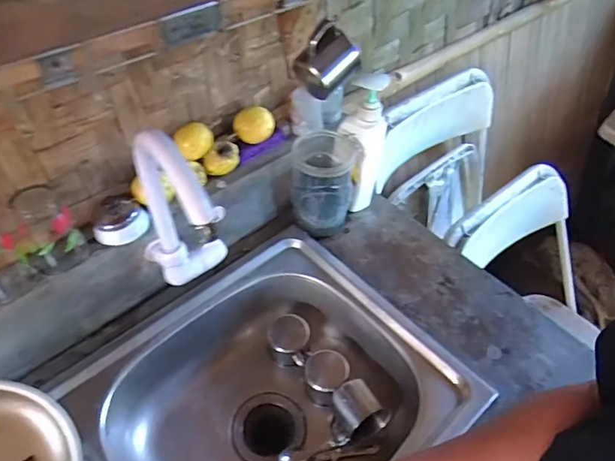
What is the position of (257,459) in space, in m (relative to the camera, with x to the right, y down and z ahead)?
(-0.070, 0.325, 0.675)

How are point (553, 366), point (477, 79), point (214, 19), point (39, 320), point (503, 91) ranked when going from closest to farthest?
point (214, 19) < point (39, 320) < point (553, 366) < point (477, 79) < point (503, 91)

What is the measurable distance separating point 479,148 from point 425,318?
2.015 ft

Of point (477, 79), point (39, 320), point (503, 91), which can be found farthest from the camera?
point (503, 91)

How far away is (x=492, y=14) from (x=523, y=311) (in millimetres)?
781

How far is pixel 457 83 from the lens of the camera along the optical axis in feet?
3.40

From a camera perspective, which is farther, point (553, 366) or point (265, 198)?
point (265, 198)

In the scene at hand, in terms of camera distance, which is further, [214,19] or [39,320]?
[39,320]

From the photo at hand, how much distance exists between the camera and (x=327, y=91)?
563mm

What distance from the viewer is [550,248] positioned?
68.46 inches

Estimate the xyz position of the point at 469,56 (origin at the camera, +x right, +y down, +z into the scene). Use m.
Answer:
(0.376, -0.403, 1.120)

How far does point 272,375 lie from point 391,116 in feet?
1.74

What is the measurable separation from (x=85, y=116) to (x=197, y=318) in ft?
1.06

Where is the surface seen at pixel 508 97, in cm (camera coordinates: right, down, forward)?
(60.1, -39.8, 144.4)

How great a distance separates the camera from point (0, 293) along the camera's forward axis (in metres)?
0.57

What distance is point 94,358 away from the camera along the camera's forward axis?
2.143 ft

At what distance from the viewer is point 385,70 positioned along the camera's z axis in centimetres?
96.8

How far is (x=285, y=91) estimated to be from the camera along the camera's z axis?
0.77 metres

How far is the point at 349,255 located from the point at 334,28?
1.204 ft

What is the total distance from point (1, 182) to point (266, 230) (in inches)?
15.27

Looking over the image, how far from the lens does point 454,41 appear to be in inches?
42.14

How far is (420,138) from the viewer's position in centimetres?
104.9

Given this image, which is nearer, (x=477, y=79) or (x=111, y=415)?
(x=111, y=415)
